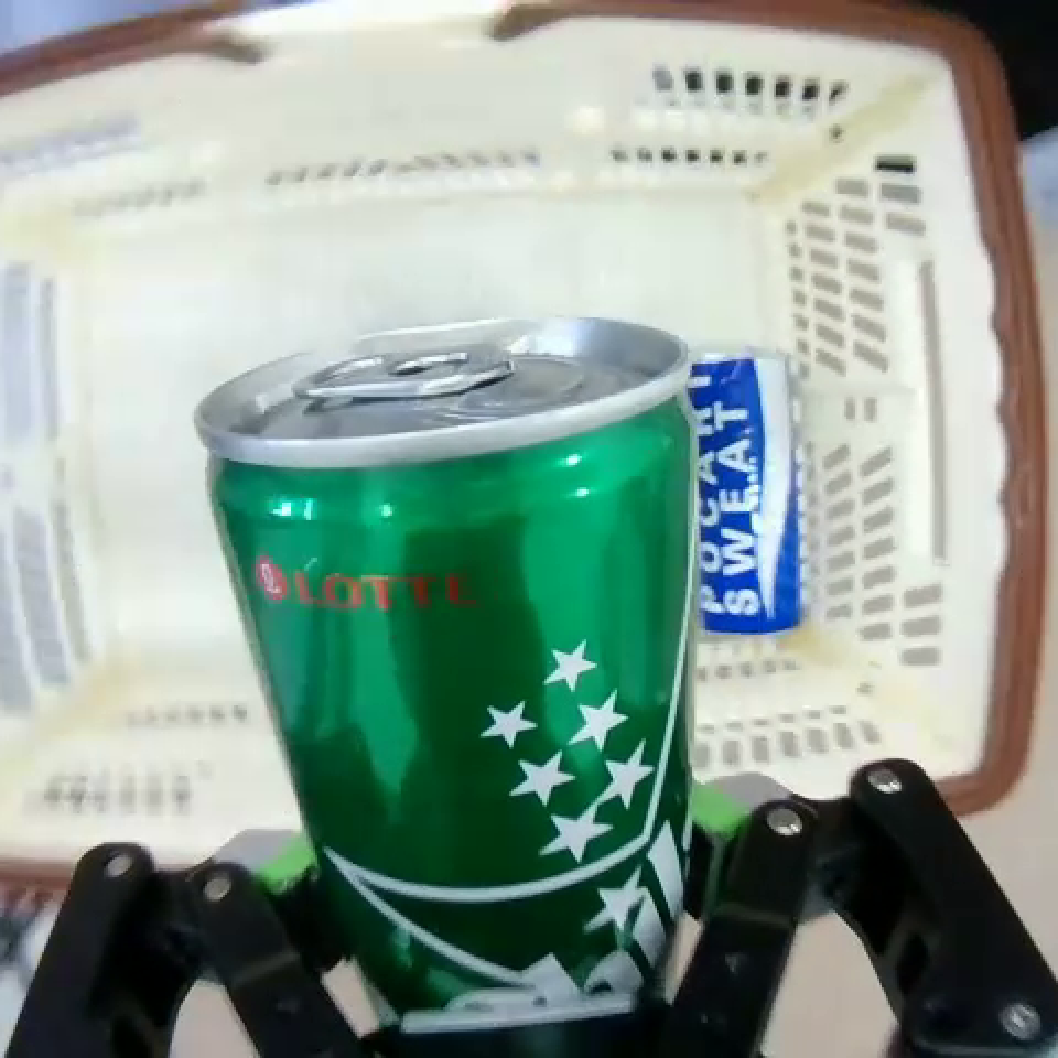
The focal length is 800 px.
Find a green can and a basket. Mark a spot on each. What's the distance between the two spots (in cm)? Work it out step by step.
Green can: at (455, 505), depth: about 7.8 cm
Basket: at (78, 230), depth: about 36.0 cm
Gap across the image: about 25.3 cm
Depth gap = 36.0 - 7.8 = 28.2 cm
Distance = sqrt(gap across the image^2 + depth gap^2) = sqrt(25.3^2 + 28.2^2) = 37.9 cm
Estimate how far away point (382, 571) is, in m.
0.082
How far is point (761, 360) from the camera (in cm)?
33.8
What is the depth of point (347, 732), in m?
0.091
